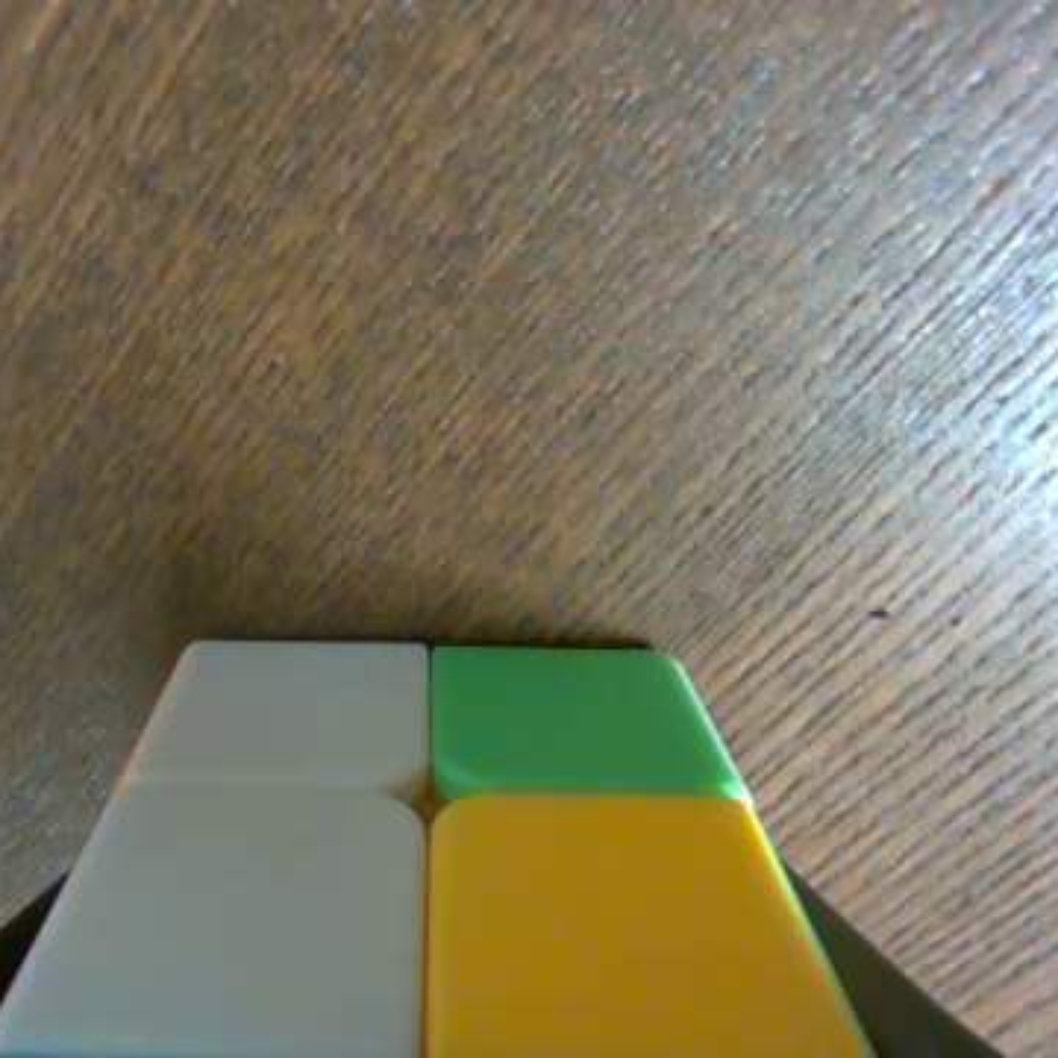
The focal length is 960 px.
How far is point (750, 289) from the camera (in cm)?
8.5
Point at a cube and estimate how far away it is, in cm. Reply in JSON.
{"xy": [230, 938], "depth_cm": 6.0}
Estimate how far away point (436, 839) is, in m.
0.07
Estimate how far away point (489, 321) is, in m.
0.09
